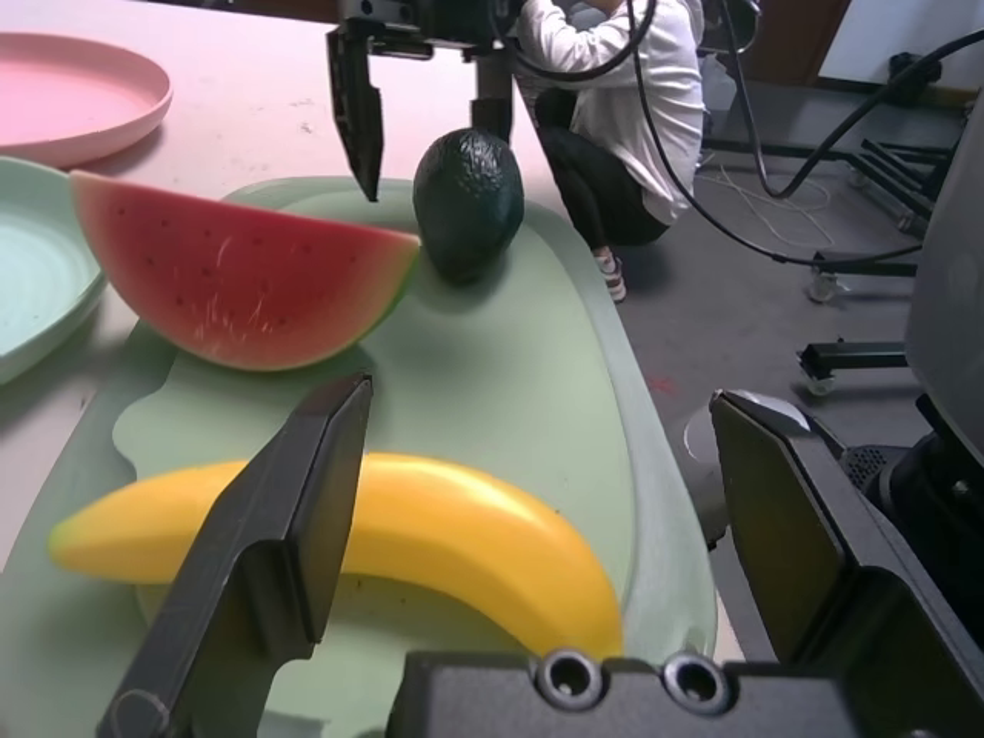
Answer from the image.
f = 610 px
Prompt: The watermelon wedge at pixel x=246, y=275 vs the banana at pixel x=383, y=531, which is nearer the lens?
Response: Closer: the banana

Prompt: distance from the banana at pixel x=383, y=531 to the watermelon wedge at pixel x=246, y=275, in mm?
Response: ~103 mm

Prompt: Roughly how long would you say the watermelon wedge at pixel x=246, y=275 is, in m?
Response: It's about 0.101 m long.

